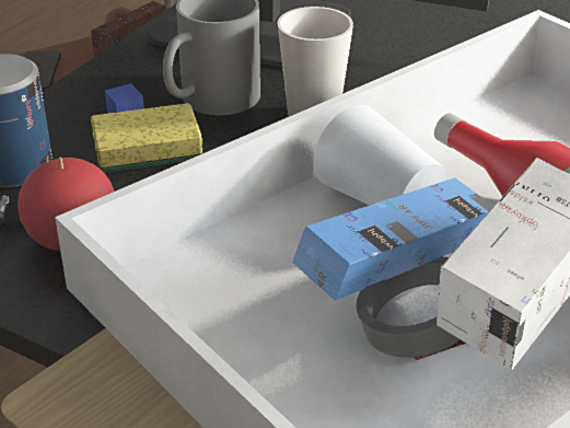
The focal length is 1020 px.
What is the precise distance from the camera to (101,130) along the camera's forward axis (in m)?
1.013

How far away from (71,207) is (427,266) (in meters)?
0.300

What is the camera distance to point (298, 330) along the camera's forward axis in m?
0.818

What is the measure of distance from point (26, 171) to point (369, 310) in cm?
37.4

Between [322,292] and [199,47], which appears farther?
[199,47]

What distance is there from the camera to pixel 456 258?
70.2cm

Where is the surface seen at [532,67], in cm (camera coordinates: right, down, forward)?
(27.9, -16.6, 114.8)

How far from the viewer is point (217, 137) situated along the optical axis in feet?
3.466

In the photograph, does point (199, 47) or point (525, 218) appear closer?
point (525, 218)

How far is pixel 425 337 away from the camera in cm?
76.0

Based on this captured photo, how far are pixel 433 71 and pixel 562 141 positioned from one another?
15.0cm

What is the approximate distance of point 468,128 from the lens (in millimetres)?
961

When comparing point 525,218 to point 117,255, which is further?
point 117,255

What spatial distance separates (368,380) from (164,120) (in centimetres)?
38.3

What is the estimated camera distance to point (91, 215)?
829 millimetres

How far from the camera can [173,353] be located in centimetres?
73.0

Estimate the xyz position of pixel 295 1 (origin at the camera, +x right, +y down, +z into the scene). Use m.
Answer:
(0.014, -0.271, 1.295)
